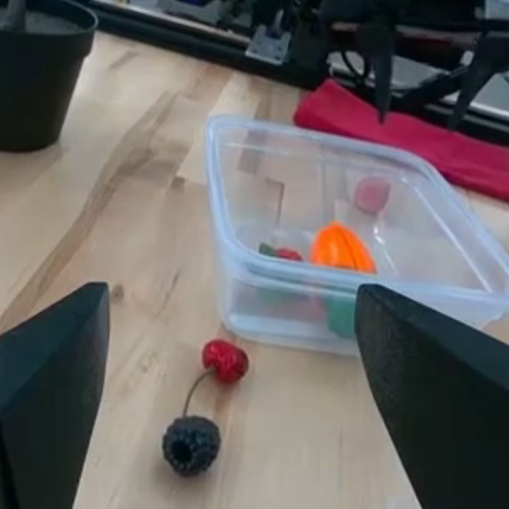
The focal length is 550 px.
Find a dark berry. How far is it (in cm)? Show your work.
Location: (192, 439)
Endpoints: (191, 417), (191, 476)
Apparent size = 476 - 417 = 59 px
True size ≈ 2.3 cm
Depth = focal length × true size / apparent size = 550 × 2.3 / 59 = 21.4 cm
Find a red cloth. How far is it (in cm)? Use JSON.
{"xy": [471, 160], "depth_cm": 60.6}
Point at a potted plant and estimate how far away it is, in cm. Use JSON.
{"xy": [14, 34], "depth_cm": 35.3}
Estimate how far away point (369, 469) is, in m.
0.246
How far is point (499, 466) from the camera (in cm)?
6.5
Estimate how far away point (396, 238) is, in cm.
39.8
